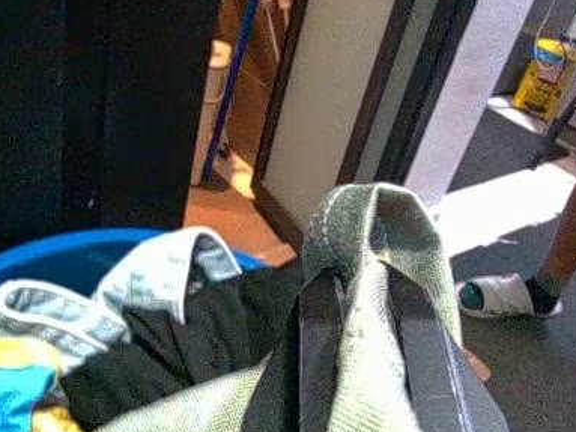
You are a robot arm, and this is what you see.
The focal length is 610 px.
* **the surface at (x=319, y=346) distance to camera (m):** 0.086
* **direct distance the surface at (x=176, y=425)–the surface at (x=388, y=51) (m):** 1.063
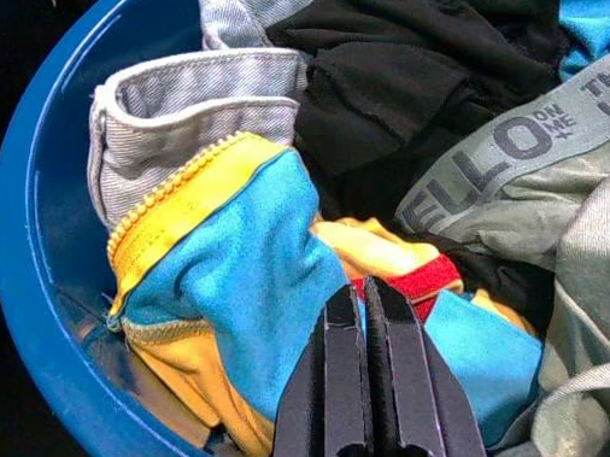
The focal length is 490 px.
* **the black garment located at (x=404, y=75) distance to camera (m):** 0.176
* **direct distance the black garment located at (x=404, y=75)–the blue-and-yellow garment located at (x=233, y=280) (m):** 0.096
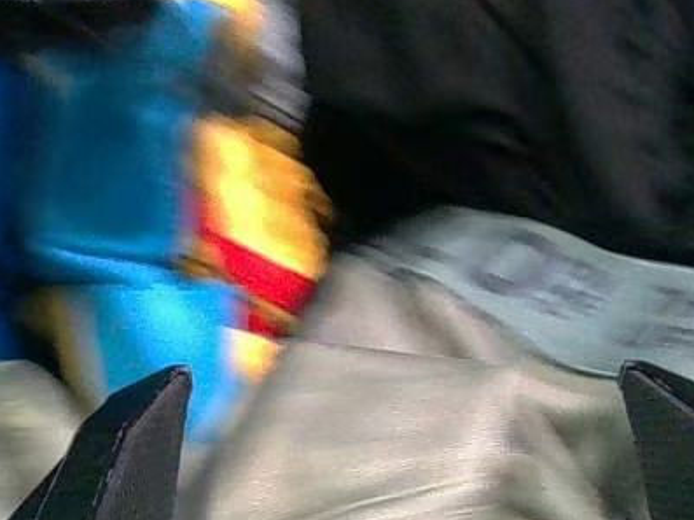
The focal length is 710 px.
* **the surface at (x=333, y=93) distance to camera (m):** 0.219
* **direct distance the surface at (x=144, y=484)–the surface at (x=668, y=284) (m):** 0.162
